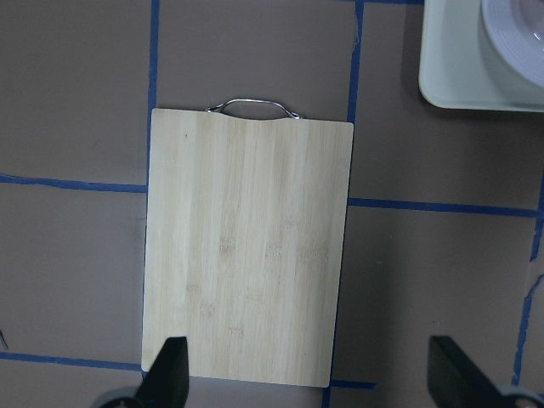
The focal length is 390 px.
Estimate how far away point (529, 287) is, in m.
0.48
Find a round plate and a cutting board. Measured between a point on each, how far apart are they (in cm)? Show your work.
Round plate: at (514, 40), depth ≈ 45.3 cm
Cutting board: at (248, 195), depth ≈ 48.2 cm
Difference in the image plane ≈ 35.7 cm
Depth difference = 48.2 - 45.3 = 2.9 cm
Distance = √(difference in the image plane² + depth difference²) = √(35.7² + 2.9²) = 35.8 cm
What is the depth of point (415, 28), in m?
0.46
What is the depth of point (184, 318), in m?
0.50
